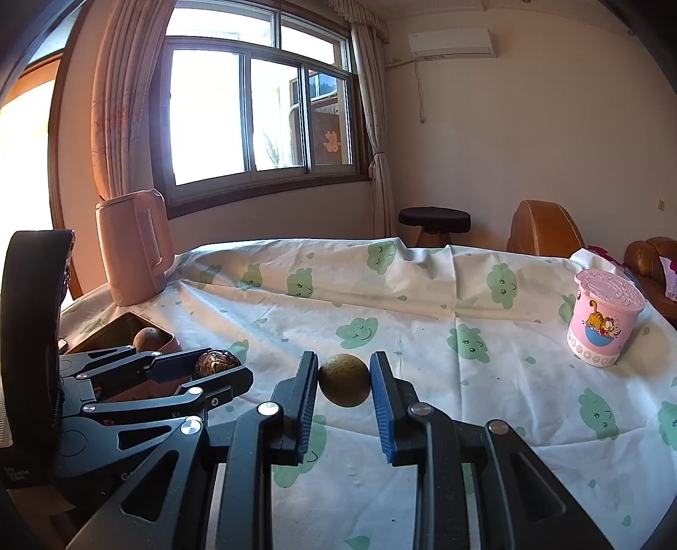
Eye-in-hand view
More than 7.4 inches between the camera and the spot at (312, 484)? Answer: no
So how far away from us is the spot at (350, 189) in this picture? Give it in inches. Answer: 80.9
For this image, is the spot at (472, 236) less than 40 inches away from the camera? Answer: no
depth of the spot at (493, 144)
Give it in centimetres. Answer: 168.5
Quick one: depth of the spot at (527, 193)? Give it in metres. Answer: 1.686
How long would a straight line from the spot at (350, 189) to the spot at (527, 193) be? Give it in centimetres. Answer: 154.8
